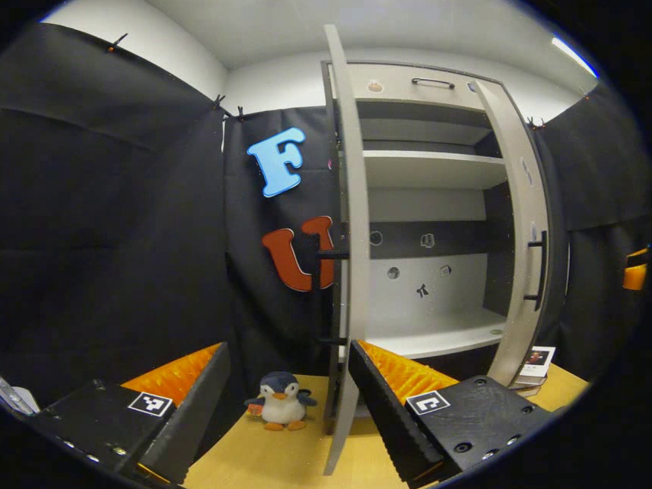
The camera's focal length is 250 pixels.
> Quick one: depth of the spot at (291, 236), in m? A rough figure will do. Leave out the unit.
1.03
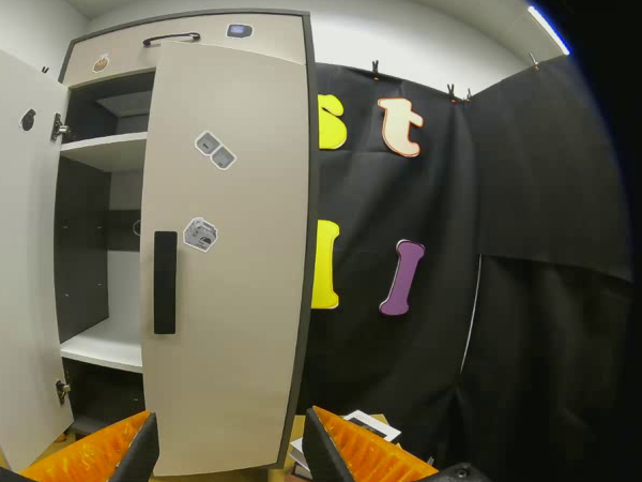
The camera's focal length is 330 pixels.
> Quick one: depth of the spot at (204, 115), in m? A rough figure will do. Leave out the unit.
0.41
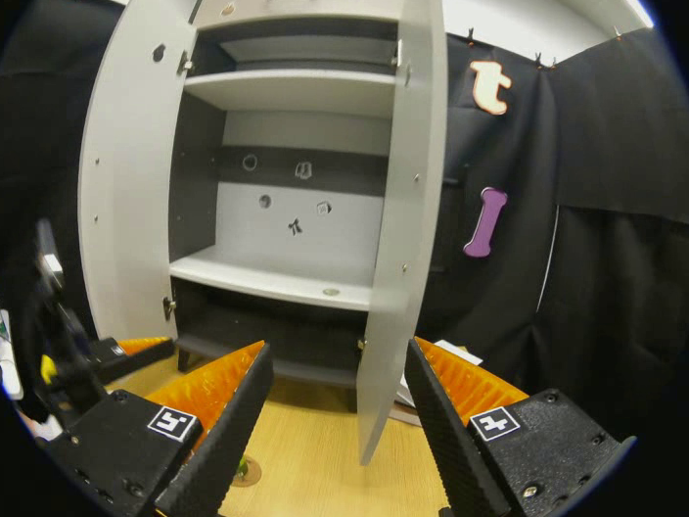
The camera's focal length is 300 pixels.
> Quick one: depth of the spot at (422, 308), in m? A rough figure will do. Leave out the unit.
1.11
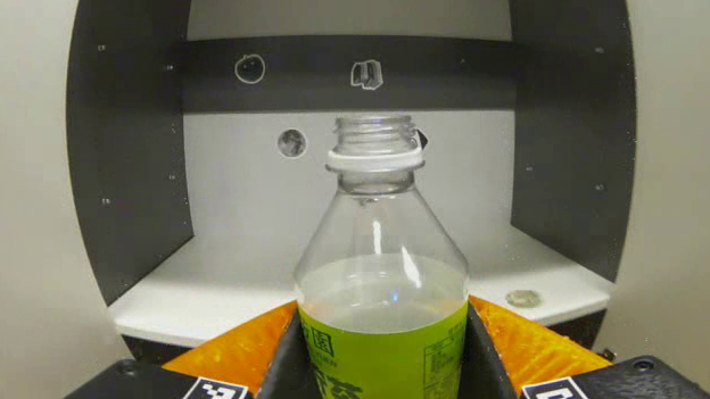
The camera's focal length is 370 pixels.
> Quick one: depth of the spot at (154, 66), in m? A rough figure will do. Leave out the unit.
0.35
